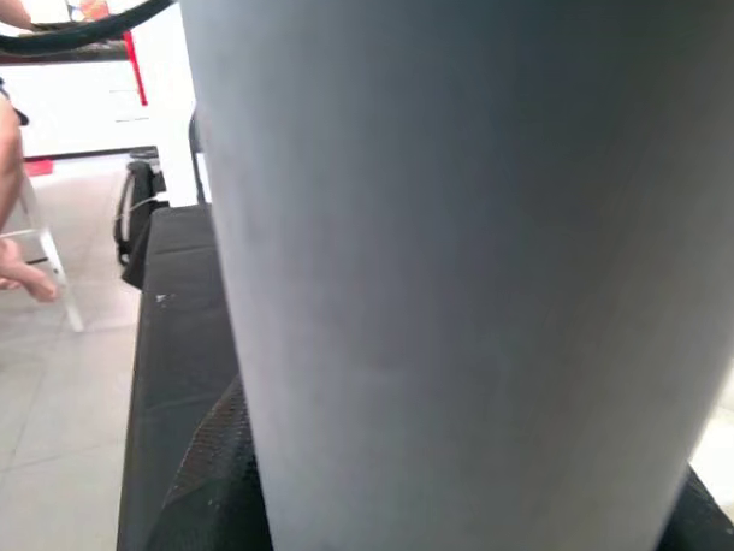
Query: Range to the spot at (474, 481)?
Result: 2.4 inches
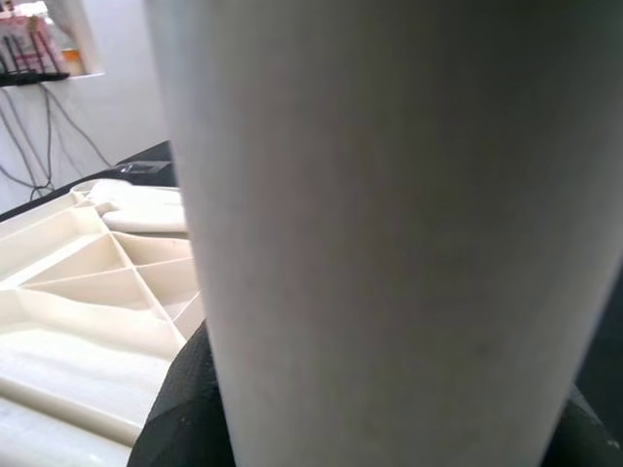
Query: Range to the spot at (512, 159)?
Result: 1.8 inches
